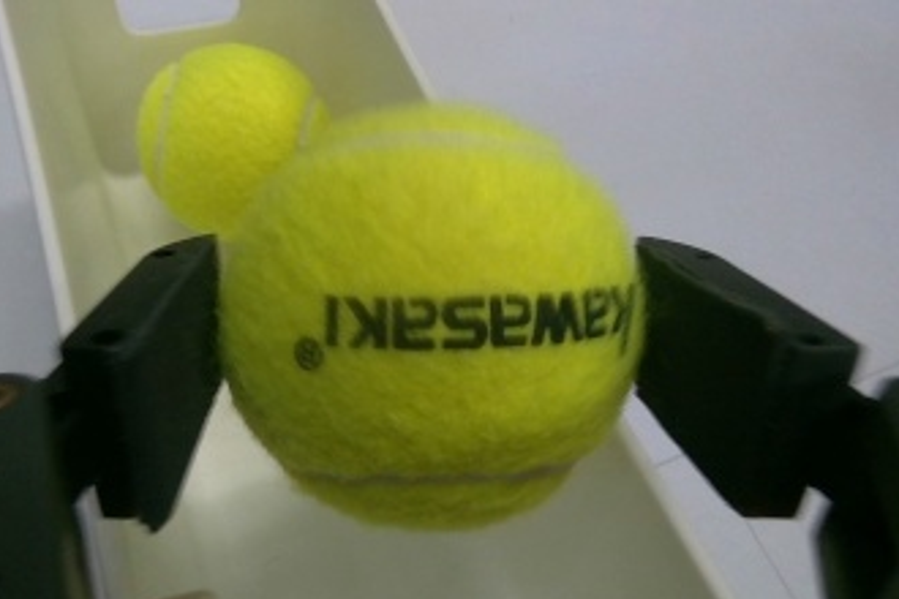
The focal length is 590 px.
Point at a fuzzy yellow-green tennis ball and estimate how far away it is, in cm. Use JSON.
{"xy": [431, 322], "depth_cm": 6.3}
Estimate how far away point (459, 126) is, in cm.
7.1
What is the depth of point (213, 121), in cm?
18.1
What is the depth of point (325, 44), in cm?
20.3
